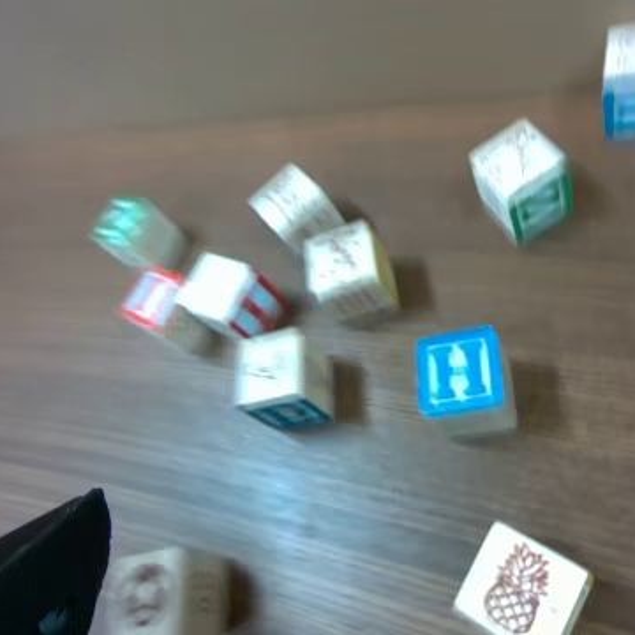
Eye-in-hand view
Q: Gripper fingertips — closer to the white cube seen at (293, 205) or the blue-marked cube seen at (466, 397)?
A: blue-marked cube
